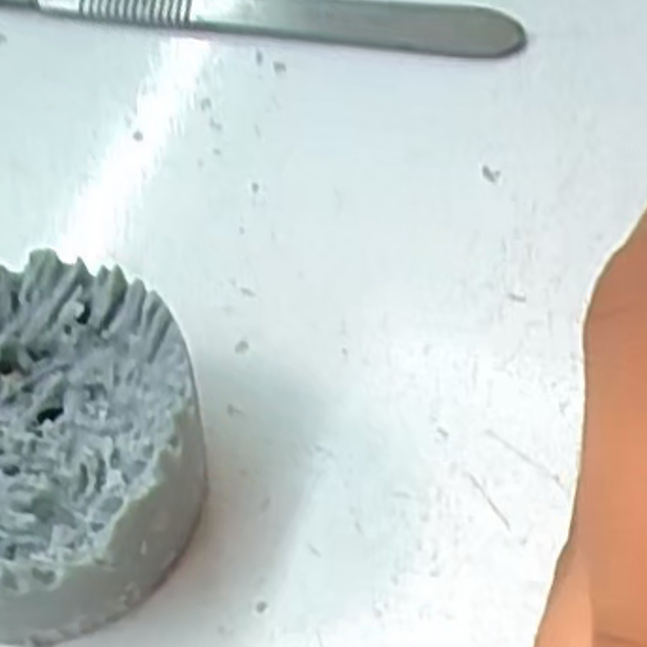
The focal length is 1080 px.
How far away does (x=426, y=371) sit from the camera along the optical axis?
18.8cm

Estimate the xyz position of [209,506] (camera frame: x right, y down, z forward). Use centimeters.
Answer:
(-1.8, 2.9, 17.2)

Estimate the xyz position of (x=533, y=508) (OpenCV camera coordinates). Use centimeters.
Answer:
(3.4, 3.0, 17.3)

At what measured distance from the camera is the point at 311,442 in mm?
179

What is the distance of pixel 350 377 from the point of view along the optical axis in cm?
18.6

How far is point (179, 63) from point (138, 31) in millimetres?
12

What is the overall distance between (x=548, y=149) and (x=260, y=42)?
0.063m

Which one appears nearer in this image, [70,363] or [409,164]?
[70,363]

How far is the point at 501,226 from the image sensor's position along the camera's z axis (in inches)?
8.05

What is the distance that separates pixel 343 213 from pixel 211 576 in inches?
2.93

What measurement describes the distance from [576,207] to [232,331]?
71 millimetres

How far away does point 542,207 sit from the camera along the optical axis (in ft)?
0.679

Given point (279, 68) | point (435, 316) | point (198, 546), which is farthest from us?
point (279, 68)

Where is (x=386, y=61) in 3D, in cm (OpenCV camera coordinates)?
(1.3, -5.4, 22.5)

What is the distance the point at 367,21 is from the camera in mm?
228

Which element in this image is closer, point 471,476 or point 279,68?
point 471,476

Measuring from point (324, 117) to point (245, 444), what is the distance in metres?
0.074

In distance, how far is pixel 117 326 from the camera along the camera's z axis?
0.164 metres

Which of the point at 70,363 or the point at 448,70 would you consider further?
the point at 448,70

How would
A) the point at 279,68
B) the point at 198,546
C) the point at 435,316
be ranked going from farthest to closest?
the point at 279,68
the point at 435,316
the point at 198,546

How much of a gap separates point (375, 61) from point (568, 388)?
83 millimetres

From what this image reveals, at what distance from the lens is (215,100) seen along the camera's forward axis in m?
0.217

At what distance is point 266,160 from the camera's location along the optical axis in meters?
0.210
